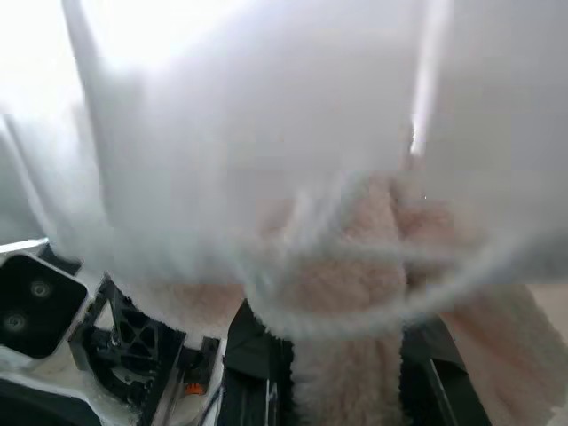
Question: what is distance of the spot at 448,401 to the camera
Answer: 0.054m

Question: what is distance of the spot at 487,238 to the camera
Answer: 0.074m

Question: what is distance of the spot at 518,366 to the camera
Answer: 0.088m

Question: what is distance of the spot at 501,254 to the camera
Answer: 0.078m

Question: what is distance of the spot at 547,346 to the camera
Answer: 0.086m

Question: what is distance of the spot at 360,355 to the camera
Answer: 0.064m

